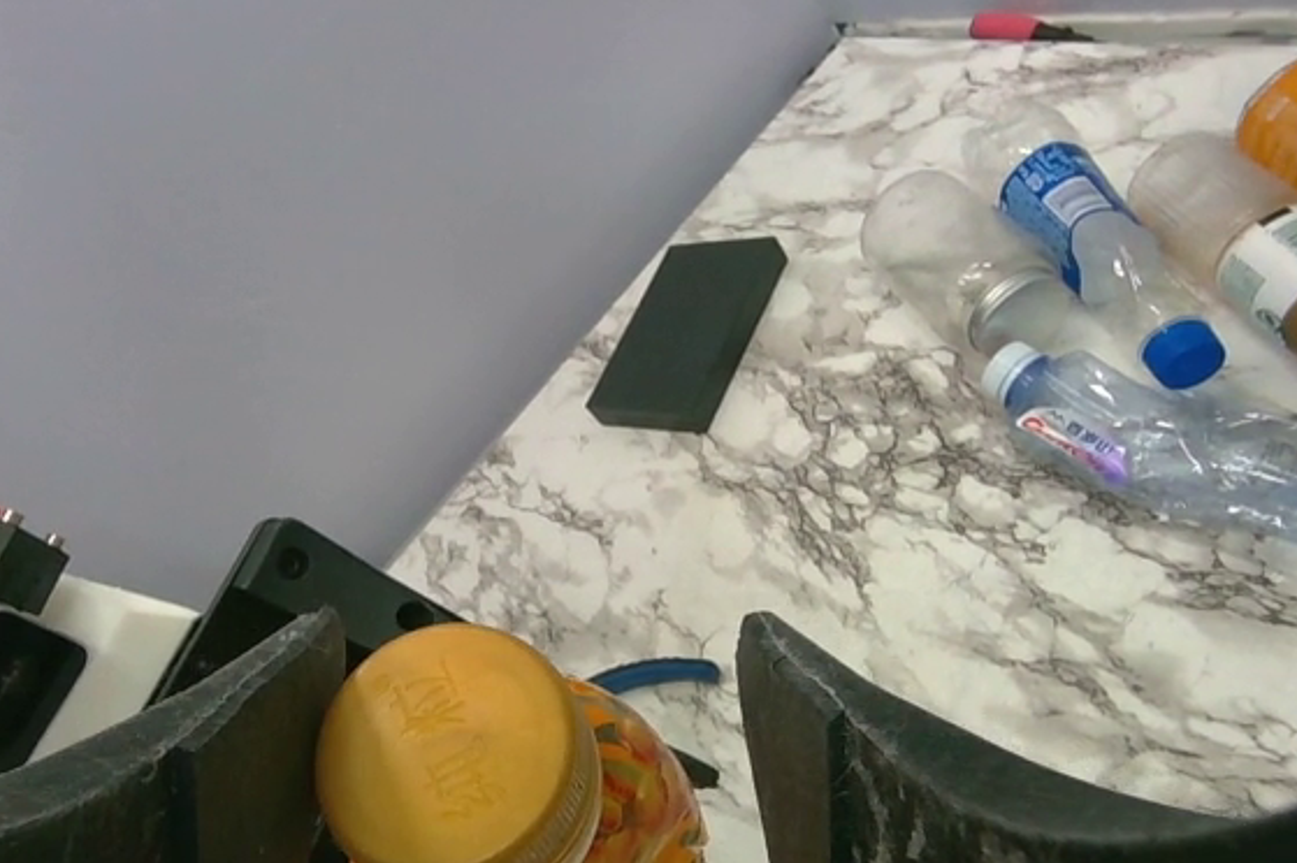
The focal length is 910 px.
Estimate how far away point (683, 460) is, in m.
0.634
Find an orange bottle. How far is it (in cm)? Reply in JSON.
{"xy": [511, 817], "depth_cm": 11.7}
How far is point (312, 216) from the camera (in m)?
0.663
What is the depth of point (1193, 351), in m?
0.421
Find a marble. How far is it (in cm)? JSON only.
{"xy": [857, 499], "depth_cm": 53.7}
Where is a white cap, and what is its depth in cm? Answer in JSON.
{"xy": [1012, 358], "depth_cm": 47.6}
